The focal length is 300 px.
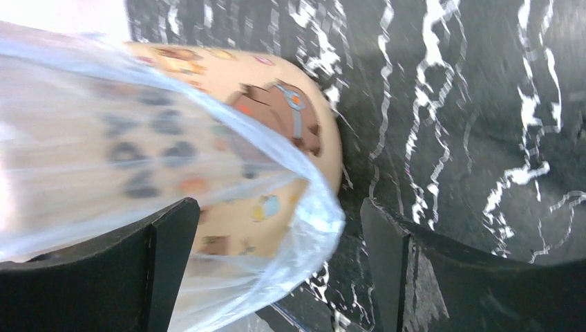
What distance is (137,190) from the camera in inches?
5.99

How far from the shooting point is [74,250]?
8.1 centimetres

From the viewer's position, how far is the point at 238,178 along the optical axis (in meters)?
0.190

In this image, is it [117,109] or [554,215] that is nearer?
[117,109]

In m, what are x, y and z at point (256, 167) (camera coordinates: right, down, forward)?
(-0.025, -0.001, 0.197)

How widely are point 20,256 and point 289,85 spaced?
0.646 ft

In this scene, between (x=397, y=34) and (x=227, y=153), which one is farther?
(x=397, y=34)

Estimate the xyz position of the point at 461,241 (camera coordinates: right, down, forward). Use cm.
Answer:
(12.5, 5.3, 22.0)

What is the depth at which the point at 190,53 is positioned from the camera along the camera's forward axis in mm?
216

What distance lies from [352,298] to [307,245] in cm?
14.9

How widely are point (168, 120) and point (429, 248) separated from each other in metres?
0.146

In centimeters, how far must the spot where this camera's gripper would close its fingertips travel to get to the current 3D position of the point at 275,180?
5.9

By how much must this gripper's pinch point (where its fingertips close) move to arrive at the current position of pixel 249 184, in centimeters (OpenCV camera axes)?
(-2.1, -0.8, 4.6)

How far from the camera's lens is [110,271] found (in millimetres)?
76

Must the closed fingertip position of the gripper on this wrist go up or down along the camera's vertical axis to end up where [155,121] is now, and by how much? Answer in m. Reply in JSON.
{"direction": "up", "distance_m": 0.044}

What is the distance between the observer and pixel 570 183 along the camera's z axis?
16.8 centimetres

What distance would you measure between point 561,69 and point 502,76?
0.027 meters

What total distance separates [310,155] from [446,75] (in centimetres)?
11.2

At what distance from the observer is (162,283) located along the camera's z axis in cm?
10.7

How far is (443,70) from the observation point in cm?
20.5

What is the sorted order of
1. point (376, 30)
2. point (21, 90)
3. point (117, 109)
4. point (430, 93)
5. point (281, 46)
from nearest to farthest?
point (21, 90) < point (117, 109) < point (430, 93) < point (376, 30) < point (281, 46)

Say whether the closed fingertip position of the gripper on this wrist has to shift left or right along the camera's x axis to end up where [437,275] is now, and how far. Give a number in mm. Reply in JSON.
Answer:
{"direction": "right", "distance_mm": 43}

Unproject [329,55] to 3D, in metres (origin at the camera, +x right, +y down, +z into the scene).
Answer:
(0.033, -0.104, 0.274)

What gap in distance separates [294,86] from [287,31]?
0.092 metres

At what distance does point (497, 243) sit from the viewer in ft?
0.664

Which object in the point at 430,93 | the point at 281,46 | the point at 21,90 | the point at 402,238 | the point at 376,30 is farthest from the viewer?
the point at 281,46

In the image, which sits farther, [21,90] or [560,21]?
[560,21]
